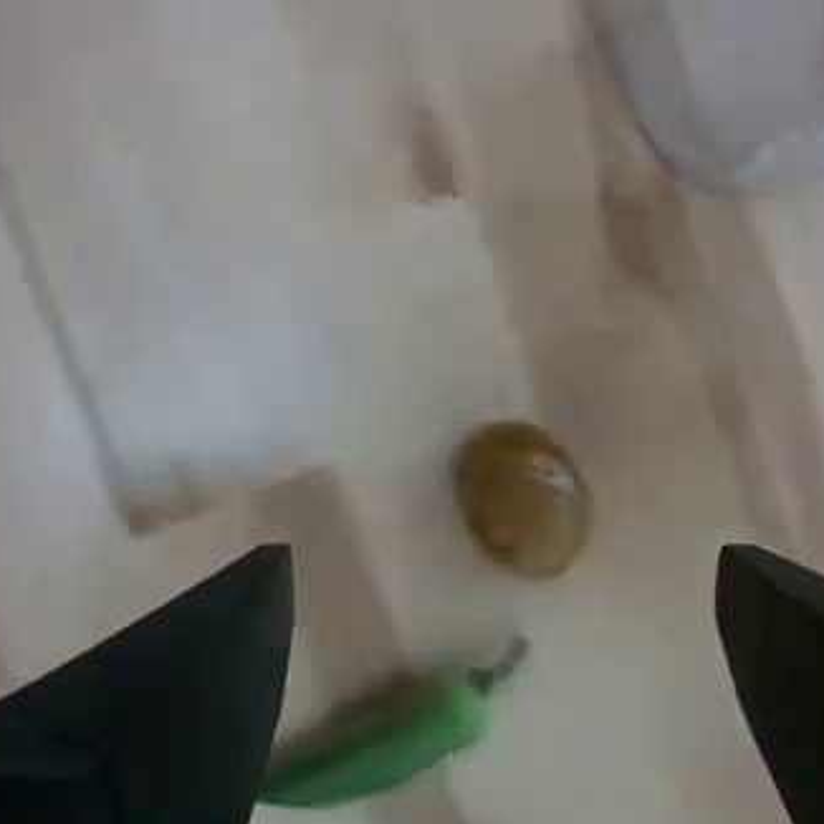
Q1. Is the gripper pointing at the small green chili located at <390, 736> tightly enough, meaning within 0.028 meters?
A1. No.

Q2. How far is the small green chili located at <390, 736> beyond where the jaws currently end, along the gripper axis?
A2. The small green chili located at <390, 736>: 3.6 centimeters.

